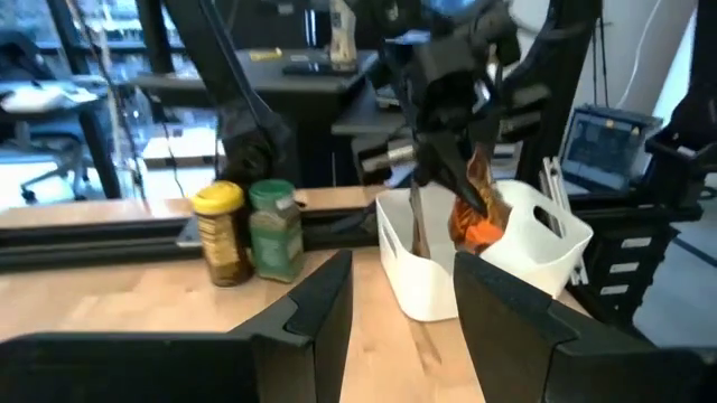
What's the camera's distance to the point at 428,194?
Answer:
I'd say 43.0 centimetres.
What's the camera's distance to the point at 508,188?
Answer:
I'd say 45.9 centimetres.
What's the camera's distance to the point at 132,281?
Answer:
I'd say 40.1 centimetres.
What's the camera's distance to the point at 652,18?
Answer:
I'd say 270.6 centimetres.
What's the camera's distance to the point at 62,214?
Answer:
I'd say 51.6 centimetres.
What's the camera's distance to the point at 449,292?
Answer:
I'd say 33.6 centimetres.
